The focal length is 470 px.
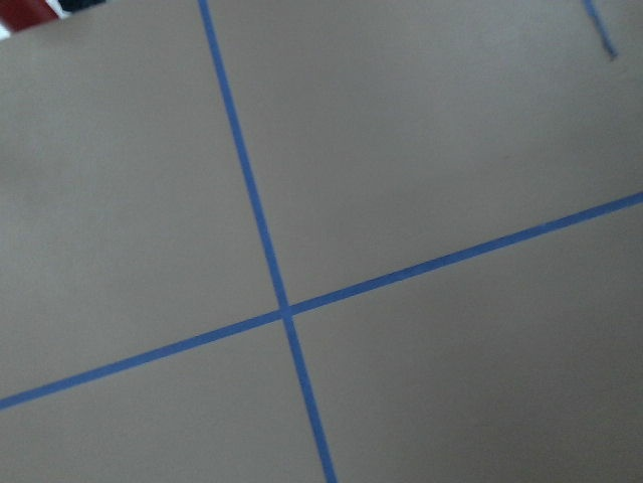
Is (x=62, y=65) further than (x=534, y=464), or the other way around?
(x=62, y=65)

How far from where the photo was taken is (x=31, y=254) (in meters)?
0.491

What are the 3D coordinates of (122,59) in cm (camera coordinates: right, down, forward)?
(-22.7, -21.0, 53.1)

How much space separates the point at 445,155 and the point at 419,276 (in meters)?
0.129

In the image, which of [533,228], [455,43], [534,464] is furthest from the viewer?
[455,43]

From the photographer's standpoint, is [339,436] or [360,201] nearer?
[339,436]

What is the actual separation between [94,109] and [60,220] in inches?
5.13

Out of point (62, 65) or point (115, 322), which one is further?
point (62, 65)

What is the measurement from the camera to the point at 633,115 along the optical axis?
0.478 metres

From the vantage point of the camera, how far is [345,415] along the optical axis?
43.9 cm

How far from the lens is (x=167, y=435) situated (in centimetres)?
44.6

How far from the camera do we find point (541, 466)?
0.420 metres

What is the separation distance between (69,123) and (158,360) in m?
0.282

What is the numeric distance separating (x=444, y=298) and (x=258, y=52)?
33.3cm

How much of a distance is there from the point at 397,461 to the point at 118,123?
0.452 m

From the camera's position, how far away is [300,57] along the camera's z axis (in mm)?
516

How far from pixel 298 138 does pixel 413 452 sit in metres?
0.330

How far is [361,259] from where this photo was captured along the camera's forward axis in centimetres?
46.7

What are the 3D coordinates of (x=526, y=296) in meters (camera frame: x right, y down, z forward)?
(0.197, 0.050, 0.450)

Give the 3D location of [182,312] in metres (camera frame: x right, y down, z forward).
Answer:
(-0.140, 0.068, 0.468)

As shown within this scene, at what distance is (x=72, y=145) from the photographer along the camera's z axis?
0.513 m

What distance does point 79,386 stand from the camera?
0.460 m

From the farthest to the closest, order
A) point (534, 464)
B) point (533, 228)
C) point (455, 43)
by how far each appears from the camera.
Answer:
point (455, 43) → point (533, 228) → point (534, 464)
